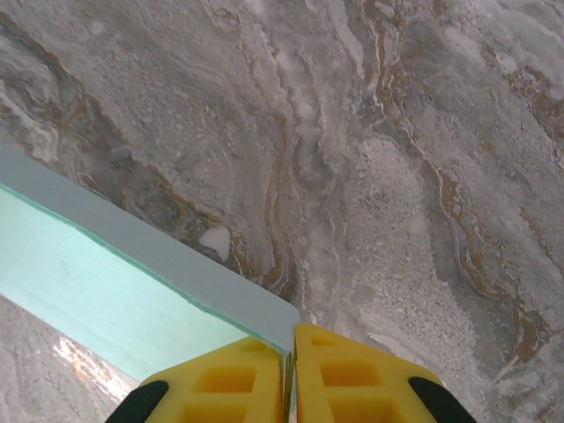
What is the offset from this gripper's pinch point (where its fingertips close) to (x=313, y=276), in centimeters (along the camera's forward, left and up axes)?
(12.1, -1.8, -0.5)

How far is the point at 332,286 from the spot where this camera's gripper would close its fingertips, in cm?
12.4

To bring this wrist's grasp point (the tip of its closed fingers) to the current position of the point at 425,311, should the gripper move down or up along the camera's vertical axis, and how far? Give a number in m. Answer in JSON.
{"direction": "down", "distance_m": 0.026}

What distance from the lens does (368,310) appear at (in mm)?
211

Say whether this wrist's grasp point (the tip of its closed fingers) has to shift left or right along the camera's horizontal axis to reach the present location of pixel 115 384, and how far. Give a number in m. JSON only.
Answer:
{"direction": "left", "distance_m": 0.101}

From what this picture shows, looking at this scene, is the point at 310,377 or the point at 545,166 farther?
the point at 545,166

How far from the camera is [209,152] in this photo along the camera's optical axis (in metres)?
0.229

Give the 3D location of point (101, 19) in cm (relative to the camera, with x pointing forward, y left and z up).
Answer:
(24.7, 13.2, 13.9)

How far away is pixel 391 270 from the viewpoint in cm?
21.5

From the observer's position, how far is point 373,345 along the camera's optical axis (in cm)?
20.7

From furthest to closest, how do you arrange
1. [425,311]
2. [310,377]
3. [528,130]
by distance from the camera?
[528,130], [425,311], [310,377]

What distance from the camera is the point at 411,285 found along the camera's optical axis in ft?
0.701

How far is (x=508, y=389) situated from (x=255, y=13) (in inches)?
11.67

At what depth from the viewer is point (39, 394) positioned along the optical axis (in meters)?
0.203

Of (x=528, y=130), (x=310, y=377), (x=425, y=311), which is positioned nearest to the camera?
(x=310, y=377)

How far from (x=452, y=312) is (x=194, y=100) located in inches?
8.56

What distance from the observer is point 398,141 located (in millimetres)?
230

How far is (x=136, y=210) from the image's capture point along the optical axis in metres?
0.222

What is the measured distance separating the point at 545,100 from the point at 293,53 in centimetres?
17.7

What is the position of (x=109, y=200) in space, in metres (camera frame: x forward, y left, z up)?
(0.223, 0.113, 0.007)

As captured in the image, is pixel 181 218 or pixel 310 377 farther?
pixel 181 218

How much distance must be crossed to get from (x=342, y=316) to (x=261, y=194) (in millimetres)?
92

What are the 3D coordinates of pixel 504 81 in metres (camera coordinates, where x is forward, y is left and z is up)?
(0.238, -0.155, 0.091)

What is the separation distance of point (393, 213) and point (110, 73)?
21.7cm

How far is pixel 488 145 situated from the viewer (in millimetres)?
230

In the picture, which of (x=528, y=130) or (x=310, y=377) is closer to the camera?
(x=310, y=377)

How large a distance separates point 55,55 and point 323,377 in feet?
0.928
